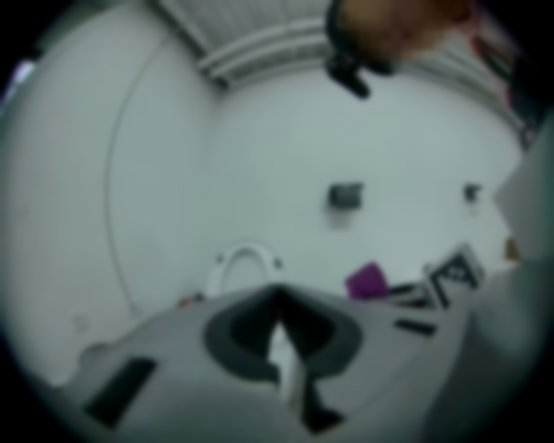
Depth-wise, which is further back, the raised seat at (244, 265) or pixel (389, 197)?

Pixel (389, 197).

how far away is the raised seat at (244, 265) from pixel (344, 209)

62.5 centimetres.

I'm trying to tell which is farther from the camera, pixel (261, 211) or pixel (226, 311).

Pixel (261, 211).

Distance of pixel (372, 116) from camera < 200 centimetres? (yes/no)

Yes.

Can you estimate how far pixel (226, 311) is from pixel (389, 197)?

93.8 centimetres.

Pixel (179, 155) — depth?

81.4 centimetres.

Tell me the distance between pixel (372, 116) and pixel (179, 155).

150.1 centimetres.

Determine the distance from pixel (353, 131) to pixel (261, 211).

86.0 centimetres.

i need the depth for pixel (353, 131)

72.7 centimetres.

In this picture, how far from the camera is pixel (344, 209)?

72.5 centimetres.

